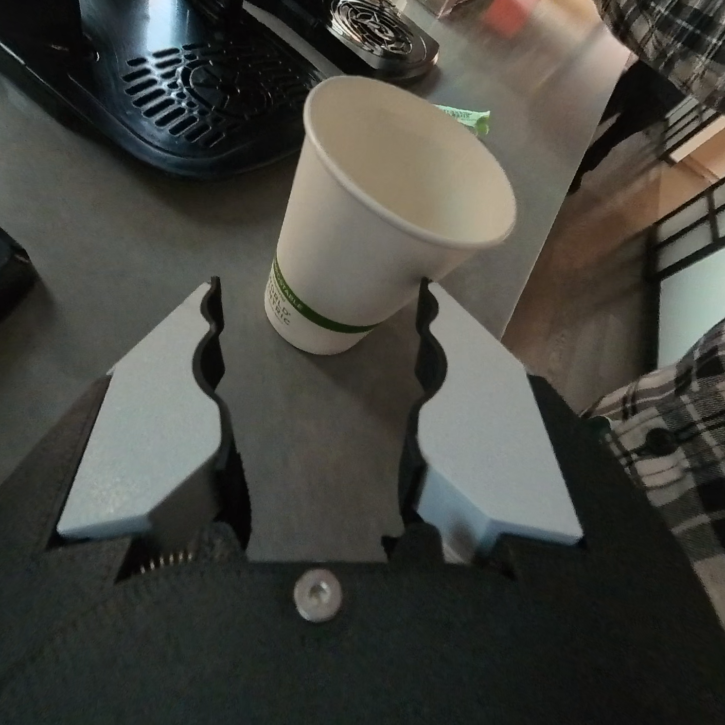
Input: I need the actual distance from point (671, 151) to point (493, 102), not the on-screen one. Answer in meters. Return JSON.
Output: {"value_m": 5.774}
Input: Let me know the depth of point (641, 263). Answer in meters. Return JSON.
Output: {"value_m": 3.123}
Input: For this image, is the camera closer to point (706, 272) or not, when compared with point (671, 151)? Return JSON.
Output: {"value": true}
Input: dist point (309, 346) to point (595, 499) in meters? Return JSON.
Output: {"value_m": 0.149}
Input: How much distance separates the camera from point (246, 151) in meters? Return JSON.
Output: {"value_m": 0.223}
Input: For my depth test, please say which of point (595, 499) and point (309, 346) is the farther object. Return JSON.
Output: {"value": "point (309, 346)"}
Input: Kindly provide the distance between point (246, 151) and point (641, 263). Answer in meters. Return JSON.
Output: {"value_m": 3.657}
Input: What distance separates point (493, 102) from the camera in meters? Return JSON.
Output: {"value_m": 0.481}
